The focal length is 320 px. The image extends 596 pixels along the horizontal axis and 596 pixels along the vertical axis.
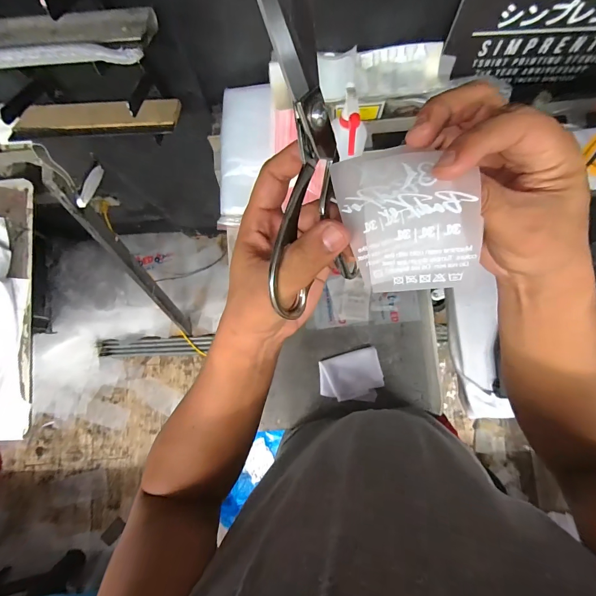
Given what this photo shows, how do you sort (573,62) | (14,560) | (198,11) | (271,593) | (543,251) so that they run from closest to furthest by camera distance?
(543,251)
(271,593)
(198,11)
(573,62)
(14,560)

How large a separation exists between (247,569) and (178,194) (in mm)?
1427

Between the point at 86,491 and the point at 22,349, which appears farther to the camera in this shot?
the point at 86,491

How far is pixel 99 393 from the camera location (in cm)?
146.2

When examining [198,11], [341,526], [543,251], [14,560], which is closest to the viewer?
[543,251]

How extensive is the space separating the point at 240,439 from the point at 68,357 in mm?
1541

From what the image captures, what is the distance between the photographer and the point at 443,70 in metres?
0.654

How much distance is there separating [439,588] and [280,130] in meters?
0.703

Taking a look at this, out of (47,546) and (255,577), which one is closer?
(255,577)

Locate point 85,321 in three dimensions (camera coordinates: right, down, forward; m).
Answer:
(-0.977, 0.108, 1.486)

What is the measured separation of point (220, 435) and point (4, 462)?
1.747 m

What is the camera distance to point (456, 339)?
2.139 ft

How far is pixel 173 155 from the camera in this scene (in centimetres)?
129.2

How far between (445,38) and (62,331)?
1721 millimetres

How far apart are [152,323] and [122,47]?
1289mm

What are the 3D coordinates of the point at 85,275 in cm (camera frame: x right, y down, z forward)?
(-100.6, -10.8, 152.6)

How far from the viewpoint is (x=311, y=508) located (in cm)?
27.4

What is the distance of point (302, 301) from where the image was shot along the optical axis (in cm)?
22.0

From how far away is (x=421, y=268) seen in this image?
0.191m

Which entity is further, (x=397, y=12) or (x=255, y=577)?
(x=397, y=12)

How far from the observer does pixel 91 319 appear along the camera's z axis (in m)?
1.486

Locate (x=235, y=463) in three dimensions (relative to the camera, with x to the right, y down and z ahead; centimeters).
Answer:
(-6.7, 17.8, 34.7)

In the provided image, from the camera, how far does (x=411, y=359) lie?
64.3 centimetres
